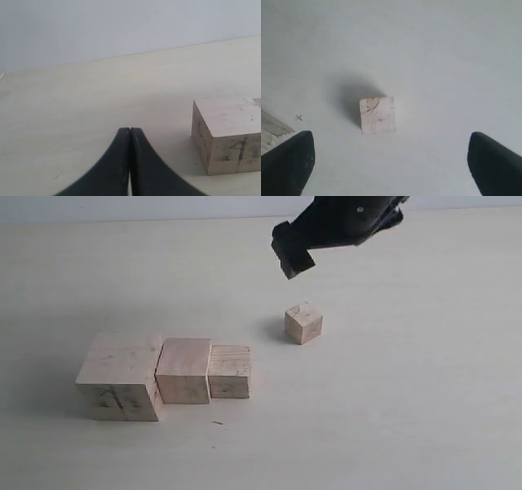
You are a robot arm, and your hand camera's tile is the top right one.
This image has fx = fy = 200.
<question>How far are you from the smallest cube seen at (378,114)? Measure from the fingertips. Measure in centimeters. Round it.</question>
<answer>11</answer>
